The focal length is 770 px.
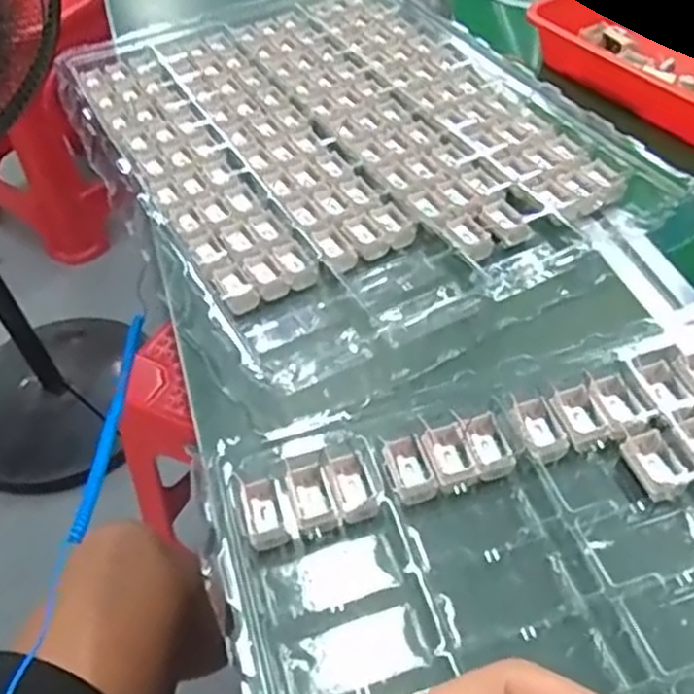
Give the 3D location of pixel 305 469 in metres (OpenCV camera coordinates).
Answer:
(-0.023, 0.067, 0.422)

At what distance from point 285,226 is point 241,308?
3.23 inches

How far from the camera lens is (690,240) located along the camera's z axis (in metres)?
0.553

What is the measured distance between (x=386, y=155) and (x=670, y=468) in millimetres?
337

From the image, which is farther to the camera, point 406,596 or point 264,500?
point 264,500

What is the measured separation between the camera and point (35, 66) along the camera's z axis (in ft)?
2.801

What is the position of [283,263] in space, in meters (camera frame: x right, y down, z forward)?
(-0.045, -0.058, 0.546)

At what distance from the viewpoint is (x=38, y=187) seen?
5.681 ft

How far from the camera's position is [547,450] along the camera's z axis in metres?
0.423

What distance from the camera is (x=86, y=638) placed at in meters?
0.514

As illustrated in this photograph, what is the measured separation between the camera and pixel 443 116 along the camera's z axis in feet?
2.153

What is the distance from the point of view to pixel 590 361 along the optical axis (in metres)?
0.446

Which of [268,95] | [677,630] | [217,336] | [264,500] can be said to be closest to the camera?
[677,630]

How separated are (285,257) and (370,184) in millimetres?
99

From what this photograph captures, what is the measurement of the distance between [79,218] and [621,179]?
56.82 inches

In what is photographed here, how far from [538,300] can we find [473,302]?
0.145 ft

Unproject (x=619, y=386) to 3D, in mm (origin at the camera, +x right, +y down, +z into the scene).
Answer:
(158, 23, 444)

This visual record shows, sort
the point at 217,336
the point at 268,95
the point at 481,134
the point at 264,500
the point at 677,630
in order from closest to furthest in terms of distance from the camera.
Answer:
the point at 677,630, the point at 264,500, the point at 217,336, the point at 481,134, the point at 268,95

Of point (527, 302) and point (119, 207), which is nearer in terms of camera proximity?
point (527, 302)

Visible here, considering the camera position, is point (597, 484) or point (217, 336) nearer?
point (597, 484)

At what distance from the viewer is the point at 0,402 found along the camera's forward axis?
1435 mm

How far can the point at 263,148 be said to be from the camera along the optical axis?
2.117 ft

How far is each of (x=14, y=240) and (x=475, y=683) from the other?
184.5cm
